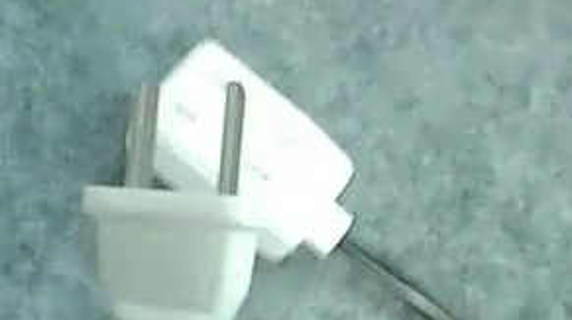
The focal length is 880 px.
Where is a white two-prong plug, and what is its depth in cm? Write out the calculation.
Pixel: (175, 250)
Opposite edges: (108, 296), (252, 272)
Apparent span = √((252 - 108)² + (296 - 272)²) = 146 px
True span ≈ 1.9 cm
Distance = focal length · true span / apparent span = 880 · 1.9 / 146 = 11.5 cm
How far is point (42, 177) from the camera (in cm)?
21.1
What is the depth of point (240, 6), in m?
0.240
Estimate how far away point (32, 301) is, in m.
0.199
